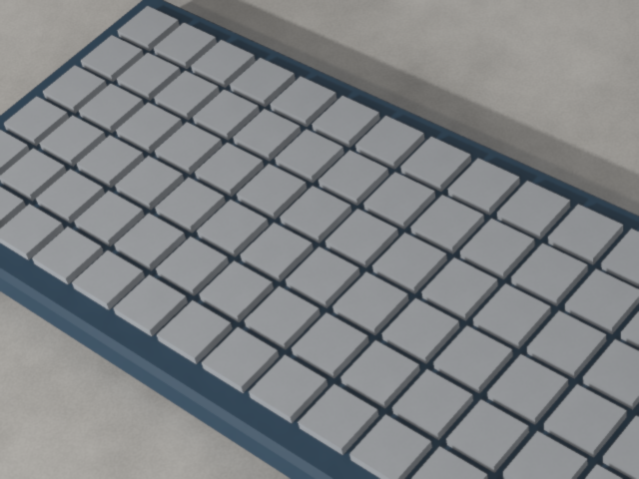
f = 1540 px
(1) I'd like the distance from the camera to the keyboard near [319, 263]. [inches]
Solution: 18.6
(2) What's nearer the camera in this picture, the spot at pixel [485, 432] or the spot at pixel [613, 192]?
Solution: spot at pixel [485, 432]
(3) Let me know the depth of the spot at pixel [486, 87]. [inches]
Solution: 21.3
